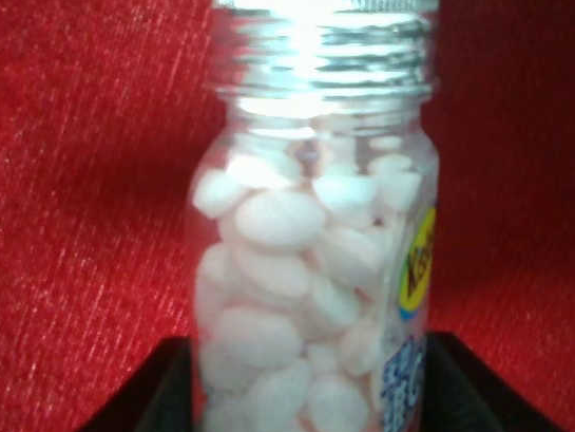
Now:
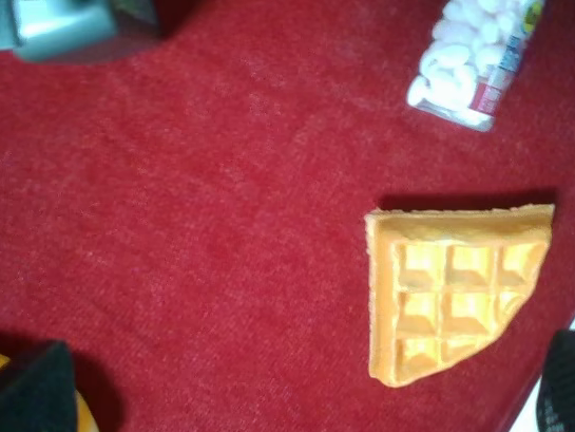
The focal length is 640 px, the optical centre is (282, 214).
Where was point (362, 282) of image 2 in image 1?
out of view
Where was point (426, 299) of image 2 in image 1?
out of view
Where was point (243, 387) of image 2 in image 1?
out of view
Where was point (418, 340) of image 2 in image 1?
out of view
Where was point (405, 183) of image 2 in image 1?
out of view
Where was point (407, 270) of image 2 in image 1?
out of view
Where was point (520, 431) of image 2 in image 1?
out of view
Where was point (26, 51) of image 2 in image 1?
out of view
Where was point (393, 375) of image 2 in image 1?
out of view
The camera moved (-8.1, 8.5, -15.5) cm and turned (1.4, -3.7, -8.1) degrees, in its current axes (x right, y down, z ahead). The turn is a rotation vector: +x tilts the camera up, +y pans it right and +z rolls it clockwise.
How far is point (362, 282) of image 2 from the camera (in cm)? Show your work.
Match in image 1: out of view, so can't triangulate
Depth by eye ≈ 32.9 cm
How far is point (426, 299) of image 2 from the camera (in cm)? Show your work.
Match in image 1: out of view, so can't triangulate
Depth by eye ≈ 30.0 cm
